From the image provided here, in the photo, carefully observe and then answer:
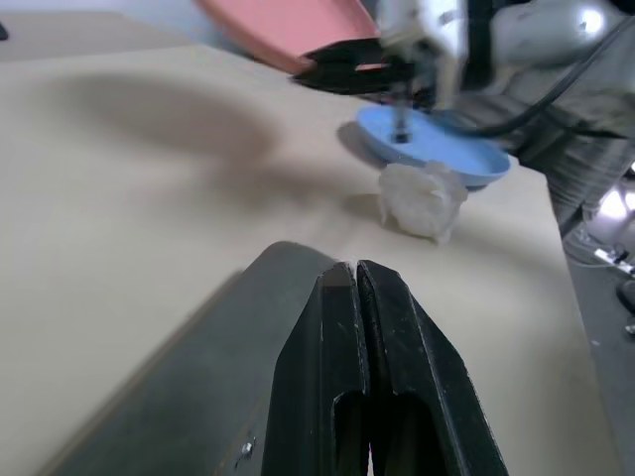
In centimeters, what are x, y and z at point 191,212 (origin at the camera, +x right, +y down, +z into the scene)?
(-8.5, -1.8, 26.7)

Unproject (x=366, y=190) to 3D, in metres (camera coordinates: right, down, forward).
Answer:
(0.045, -0.044, 0.361)

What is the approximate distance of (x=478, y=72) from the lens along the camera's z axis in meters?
0.258

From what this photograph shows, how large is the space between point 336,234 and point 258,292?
11.3 cm

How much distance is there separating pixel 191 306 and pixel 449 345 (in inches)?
6.30

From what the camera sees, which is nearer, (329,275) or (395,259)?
(329,275)

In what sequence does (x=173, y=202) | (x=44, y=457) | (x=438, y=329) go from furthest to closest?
(x=173, y=202), (x=44, y=457), (x=438, y=329)

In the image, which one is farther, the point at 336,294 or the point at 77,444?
the point at 77,444

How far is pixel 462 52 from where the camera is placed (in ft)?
0.828

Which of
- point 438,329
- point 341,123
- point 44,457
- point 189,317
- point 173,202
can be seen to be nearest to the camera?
point 438,329

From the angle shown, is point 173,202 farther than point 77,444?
Yes

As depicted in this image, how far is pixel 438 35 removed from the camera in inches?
8.41

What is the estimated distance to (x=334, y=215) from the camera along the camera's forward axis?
0.312m

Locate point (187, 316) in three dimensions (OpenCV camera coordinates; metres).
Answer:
(-0.065, 0.039, 0.195)

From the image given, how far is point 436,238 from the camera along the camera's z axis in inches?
12.54

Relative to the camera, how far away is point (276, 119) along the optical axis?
44.6cm

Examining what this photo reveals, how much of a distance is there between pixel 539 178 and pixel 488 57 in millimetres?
352

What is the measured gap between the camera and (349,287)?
0.254 ft

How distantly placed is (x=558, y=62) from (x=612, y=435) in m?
0.225

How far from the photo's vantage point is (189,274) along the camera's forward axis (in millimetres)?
219

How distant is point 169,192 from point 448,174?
20.5 cm

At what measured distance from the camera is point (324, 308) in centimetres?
7.0

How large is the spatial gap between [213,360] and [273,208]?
0.161 m
